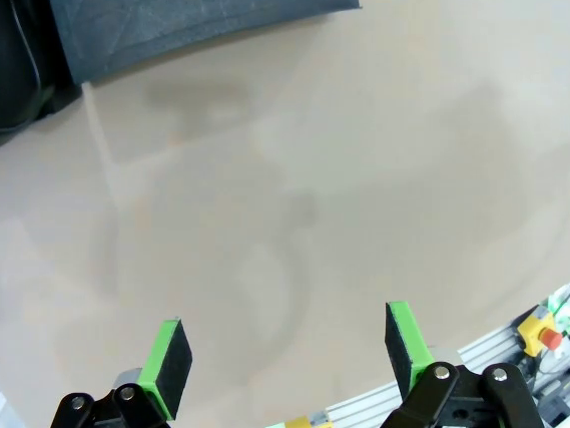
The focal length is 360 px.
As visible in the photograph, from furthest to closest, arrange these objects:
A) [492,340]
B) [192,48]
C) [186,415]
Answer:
1. [492,340]
2. [186,415]
3. [192,48]

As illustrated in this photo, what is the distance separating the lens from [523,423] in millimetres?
65

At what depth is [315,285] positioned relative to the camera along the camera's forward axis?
34.6 centimetres

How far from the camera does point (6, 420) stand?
1.019 m

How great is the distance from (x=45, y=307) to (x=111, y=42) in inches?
10.04

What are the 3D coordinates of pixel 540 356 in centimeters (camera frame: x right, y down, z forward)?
(56.5, 31.2, 61.9)

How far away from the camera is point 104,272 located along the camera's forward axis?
30.2cm

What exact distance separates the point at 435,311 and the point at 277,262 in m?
0.200

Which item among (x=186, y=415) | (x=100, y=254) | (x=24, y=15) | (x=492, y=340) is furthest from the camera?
(x=492, y=340)

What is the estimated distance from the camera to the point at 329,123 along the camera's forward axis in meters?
0.314

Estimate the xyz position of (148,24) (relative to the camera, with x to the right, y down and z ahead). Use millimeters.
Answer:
(-90, -127, 208)

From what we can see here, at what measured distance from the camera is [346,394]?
0.388 meters

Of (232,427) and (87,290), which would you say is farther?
(232,427)

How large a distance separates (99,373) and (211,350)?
12.7 centimetres

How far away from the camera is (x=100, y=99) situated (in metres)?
0.270

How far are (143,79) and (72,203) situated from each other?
0.125 metres

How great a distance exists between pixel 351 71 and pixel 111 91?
8.26 inches

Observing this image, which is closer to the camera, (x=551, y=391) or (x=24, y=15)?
(x=24, y=15)

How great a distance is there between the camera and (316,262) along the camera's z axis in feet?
1.119

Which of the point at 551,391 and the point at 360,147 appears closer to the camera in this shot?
the point at 360,147

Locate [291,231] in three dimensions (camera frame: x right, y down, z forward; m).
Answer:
(0.005, 0.015, 0.329)

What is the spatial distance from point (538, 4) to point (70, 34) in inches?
20.23

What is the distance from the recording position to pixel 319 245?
33.8 cm
